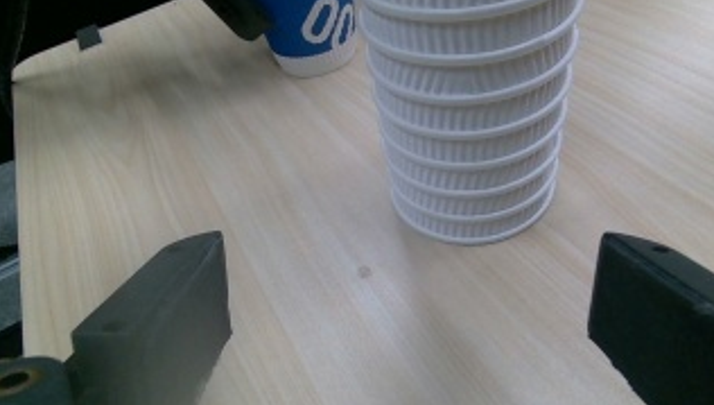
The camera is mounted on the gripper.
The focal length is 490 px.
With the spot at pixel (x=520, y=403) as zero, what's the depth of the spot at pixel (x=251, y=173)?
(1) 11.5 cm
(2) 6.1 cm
(1)
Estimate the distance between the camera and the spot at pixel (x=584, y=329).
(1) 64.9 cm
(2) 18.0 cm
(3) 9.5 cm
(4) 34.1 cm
(2)
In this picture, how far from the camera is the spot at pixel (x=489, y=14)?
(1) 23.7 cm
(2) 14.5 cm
(2)
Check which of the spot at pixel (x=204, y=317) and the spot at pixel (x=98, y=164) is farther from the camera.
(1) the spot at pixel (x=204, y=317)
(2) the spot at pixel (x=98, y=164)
(2)
